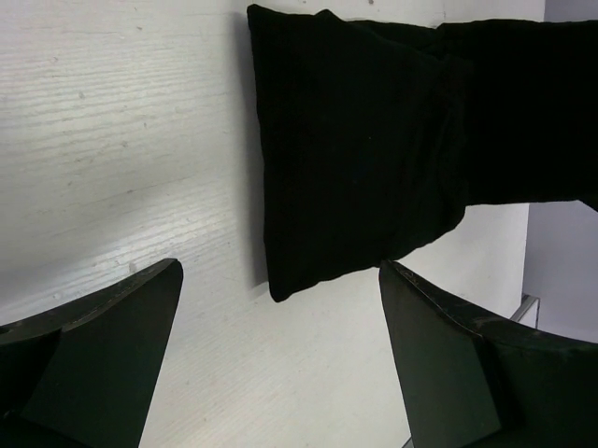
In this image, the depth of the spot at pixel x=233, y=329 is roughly 10 inches.
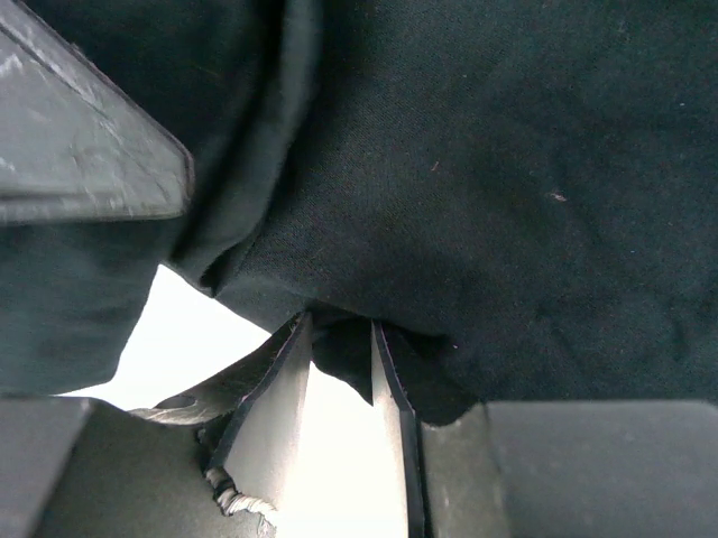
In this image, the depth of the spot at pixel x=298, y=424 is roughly 5 inches.
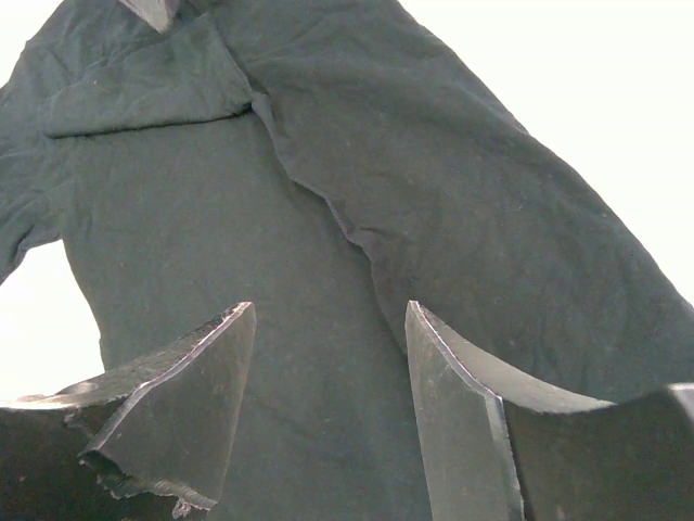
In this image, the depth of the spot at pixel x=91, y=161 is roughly 14 inches.
